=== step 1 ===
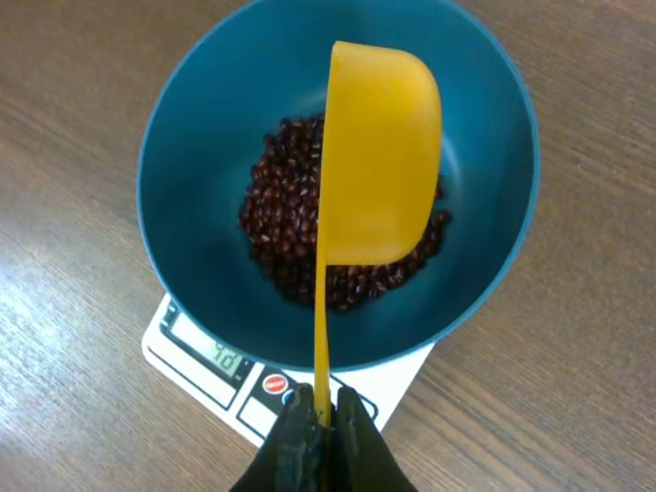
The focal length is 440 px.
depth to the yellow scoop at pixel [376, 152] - 11.7 cm
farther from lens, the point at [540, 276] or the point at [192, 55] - the point at [540, 276]
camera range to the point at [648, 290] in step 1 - 24.1 cm
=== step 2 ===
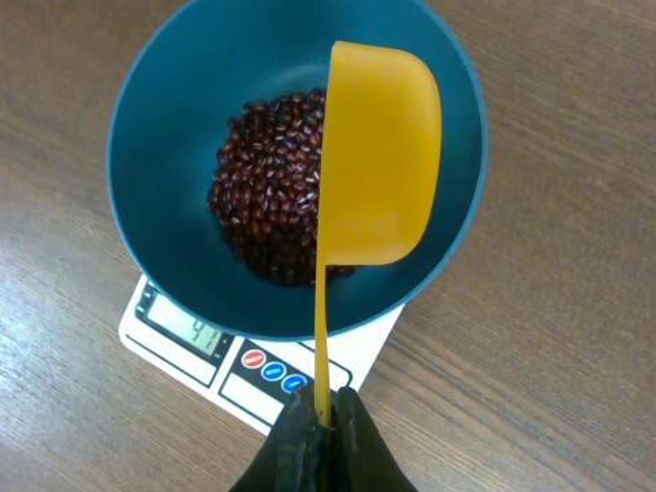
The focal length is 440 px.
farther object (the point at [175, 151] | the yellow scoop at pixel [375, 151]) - the point at [175, 151]
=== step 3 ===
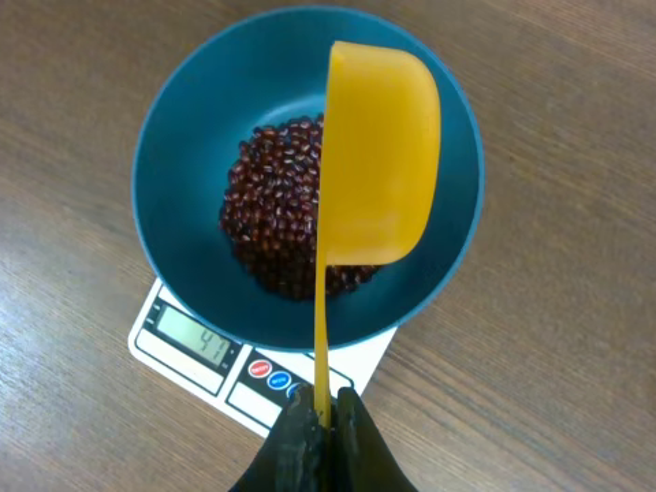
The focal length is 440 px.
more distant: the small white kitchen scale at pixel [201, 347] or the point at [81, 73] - the point at [81, 73]
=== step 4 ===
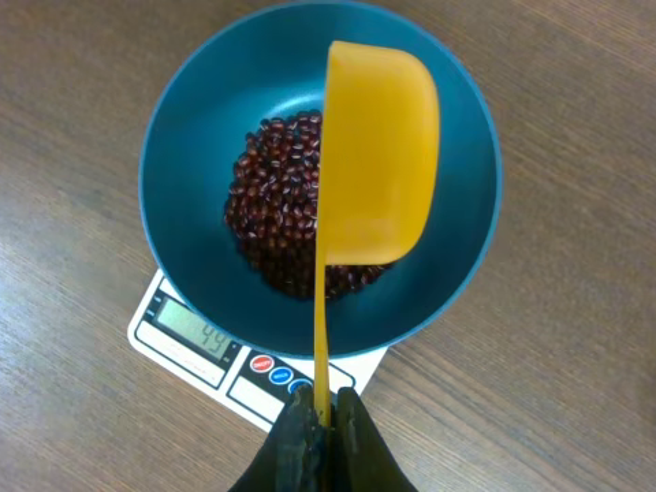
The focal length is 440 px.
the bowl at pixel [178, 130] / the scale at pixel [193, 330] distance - 13.2 cm
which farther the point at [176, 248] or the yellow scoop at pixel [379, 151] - the point at [176, 248]
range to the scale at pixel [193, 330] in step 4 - 29.2 cm
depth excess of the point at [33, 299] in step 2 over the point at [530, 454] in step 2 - 5.6 cm
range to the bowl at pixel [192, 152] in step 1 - 22.6 cm
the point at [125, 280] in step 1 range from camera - 31.0 cm
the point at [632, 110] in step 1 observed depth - 25.7 cm
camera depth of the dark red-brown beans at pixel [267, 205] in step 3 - 27.0 cm
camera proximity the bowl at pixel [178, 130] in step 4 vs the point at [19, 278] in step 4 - the bowl at pixel [178, 130] in step 4
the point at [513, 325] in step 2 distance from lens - 26.9 cm
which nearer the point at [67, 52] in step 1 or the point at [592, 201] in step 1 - the point at [592, 201] in step 1
